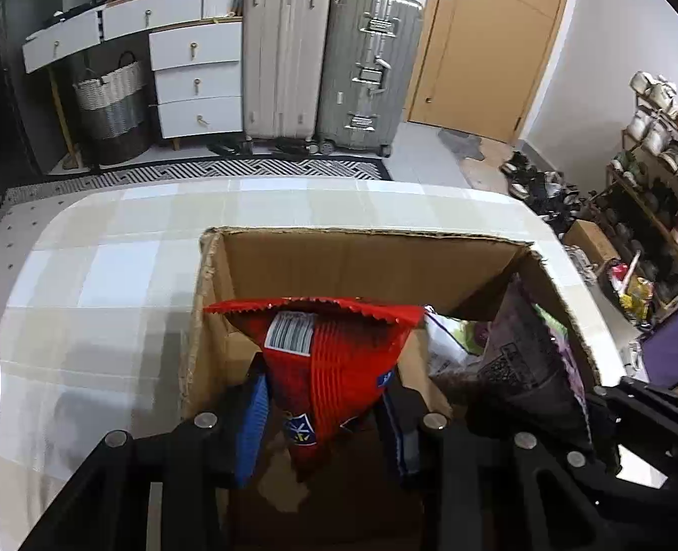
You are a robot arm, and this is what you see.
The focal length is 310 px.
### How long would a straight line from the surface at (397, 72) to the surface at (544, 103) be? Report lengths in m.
The distance is about 1.88 meters.

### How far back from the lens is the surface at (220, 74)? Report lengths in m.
It's 1.18 meters away.

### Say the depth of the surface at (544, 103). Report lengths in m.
It's 2.04 meters away.

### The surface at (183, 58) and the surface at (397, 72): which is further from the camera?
The surface at (397, 72) is farther.

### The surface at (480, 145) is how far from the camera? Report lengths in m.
The depth is 2.13 meters.

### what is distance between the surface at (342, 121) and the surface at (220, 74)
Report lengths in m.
Around 0.67 meters.

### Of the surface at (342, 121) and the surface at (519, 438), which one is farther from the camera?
The surface at (342, 121) is the farther one.

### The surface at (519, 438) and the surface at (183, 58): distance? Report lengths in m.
Looks like 1.60 meters.

